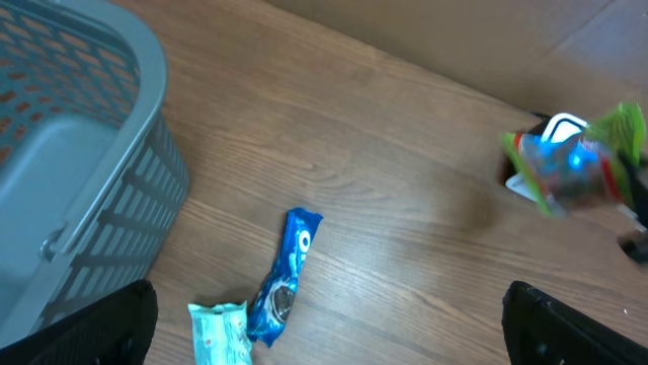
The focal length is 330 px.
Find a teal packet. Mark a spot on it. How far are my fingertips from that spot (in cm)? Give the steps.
Where the fingertips would meet: at (323, 300), depth: about 9.5 cm
Teal packet: at (221, 341), depth: about 40.9 cm
Ahead = object depth - fingertip depth = 40.9 - 9.5 = 31.4 cm
Right of the fingertips: about -13.1 cm
Down from the fingertips: about 16.3 cm
Distance = sqrt(ahead^2 + right^2 + down^2) = sqrt(31.4^2 + (-13.1)^2 + 16.3^2) = 37.7 cm
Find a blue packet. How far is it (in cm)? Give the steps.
Location: (273, 303)
Edges: (259, 339), (307, 212)
Size in pixels = sqrt((307 - 259)^2 + (339 - 212)^2) = 136 px
Physical size: about 17.7 cm
Distance = focal length * physical size / size in pixels = 330 * 17.7 / 136 = 42.9 cm
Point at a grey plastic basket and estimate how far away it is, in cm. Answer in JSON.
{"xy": [95, 177], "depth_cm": 21.5}
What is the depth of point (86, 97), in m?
0.408
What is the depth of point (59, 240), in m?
0.201
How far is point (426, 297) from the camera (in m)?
0.487
